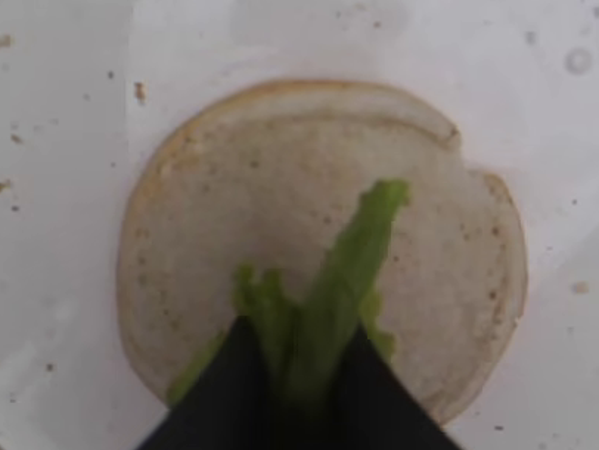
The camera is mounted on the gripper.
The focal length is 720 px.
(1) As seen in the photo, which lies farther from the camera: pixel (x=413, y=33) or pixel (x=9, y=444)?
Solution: Pixel (x=9, y=444) sits farther back.
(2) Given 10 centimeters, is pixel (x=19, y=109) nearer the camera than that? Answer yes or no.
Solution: No.
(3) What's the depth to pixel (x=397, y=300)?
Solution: I'd say 16.5 centimeters.
